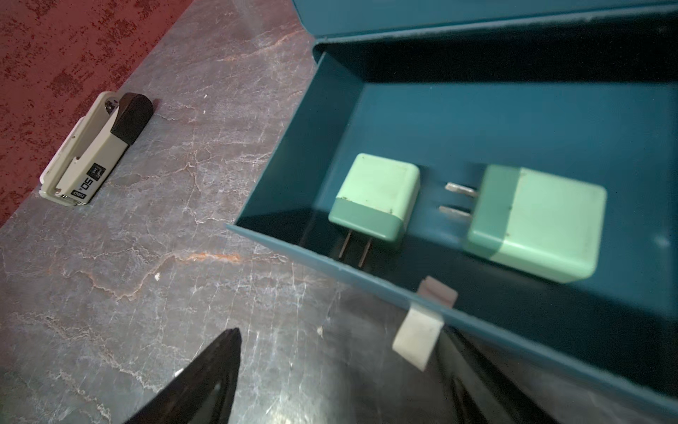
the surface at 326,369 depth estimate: 13 cm
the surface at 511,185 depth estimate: 11 cm
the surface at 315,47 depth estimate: 14 cm
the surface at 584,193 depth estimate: 10 cm
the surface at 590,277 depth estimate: 11 cm
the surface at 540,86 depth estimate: 15 cm
